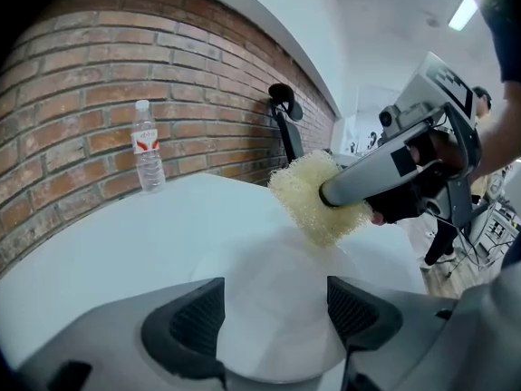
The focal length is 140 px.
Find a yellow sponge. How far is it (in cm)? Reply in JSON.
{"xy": [316, 199], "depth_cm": 11.5}
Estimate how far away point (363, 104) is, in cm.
297.3
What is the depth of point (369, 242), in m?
0.183
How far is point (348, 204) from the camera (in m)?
0.108
